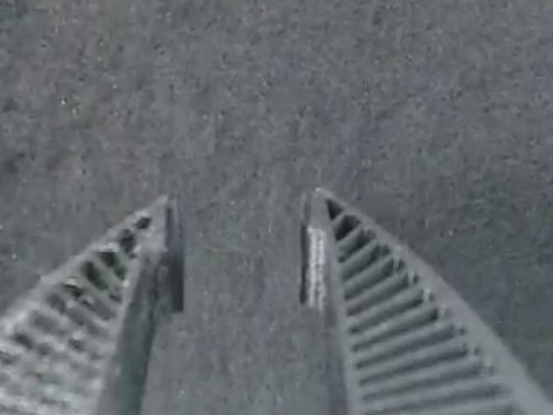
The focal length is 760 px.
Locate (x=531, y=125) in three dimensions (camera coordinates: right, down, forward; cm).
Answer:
(6.7, -2.2, 19.7)

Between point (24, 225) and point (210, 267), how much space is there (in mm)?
49

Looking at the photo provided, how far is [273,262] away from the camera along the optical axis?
0.623ft

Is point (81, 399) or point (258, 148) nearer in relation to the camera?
point (81, 399)

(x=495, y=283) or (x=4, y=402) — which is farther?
(x=495, y=283)

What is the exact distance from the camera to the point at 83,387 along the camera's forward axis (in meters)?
0.101

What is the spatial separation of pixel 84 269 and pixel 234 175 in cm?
7.5

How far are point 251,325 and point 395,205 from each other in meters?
0.047

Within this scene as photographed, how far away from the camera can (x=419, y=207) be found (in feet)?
0.631

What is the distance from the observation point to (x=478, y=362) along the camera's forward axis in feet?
0.340

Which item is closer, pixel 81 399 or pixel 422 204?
pixel 81 399

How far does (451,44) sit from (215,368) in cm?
10.5

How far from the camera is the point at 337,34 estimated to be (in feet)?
0.676

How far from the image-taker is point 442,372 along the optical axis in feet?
0.336

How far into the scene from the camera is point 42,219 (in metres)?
0.195

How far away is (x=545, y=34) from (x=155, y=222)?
126mm

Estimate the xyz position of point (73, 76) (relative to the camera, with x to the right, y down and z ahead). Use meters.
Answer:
(-0.056, -0.036, 0.205)

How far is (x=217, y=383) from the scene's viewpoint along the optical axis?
0.183 meters

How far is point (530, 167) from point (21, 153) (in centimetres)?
13.3

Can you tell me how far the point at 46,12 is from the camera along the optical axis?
0.691 feet

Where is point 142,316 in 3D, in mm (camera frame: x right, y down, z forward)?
(-21, 17, 123)
